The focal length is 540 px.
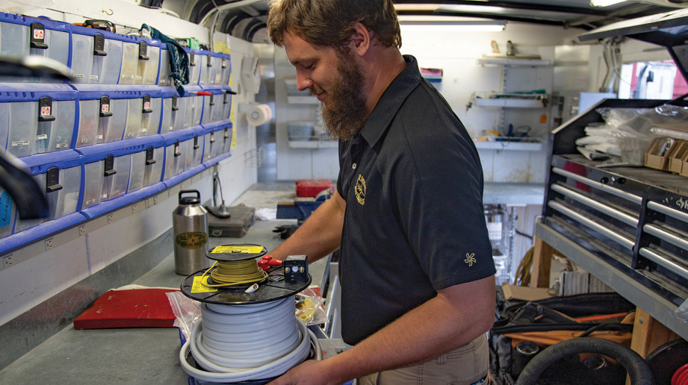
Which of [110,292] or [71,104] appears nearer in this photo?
[71,104]

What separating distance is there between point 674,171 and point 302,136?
3986 millimetres

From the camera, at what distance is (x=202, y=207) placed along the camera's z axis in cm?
269

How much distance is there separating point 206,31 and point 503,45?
151 inches

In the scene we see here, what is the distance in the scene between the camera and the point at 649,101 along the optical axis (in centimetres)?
365

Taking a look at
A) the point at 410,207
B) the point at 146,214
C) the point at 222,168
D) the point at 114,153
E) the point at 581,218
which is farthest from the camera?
the point at 222,168

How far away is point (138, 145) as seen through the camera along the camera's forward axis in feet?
7.77

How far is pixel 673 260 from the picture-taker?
245 cm

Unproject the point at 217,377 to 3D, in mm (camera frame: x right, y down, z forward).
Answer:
(-292, 428, 1231)

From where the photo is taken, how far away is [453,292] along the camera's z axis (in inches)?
48.6

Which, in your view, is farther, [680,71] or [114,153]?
[680,71]

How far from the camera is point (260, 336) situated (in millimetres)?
1268

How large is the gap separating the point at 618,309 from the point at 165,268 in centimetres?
257

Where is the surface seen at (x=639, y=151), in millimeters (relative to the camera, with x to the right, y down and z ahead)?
(1714, -235, 3196)

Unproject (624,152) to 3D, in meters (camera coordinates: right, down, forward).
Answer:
(1.66, -0.23, 3.24)

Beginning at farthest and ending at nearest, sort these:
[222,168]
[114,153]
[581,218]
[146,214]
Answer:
1. [222,168]
2. [581,218]
3. [146,214]
4. [114,153]

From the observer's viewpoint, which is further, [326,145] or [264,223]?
[326,145]

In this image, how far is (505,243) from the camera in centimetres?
768

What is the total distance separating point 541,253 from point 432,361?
283cm

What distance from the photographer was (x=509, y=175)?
6680 mm

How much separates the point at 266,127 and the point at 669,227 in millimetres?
4536

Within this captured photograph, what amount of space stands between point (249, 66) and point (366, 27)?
3826mm

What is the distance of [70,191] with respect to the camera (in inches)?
74.7
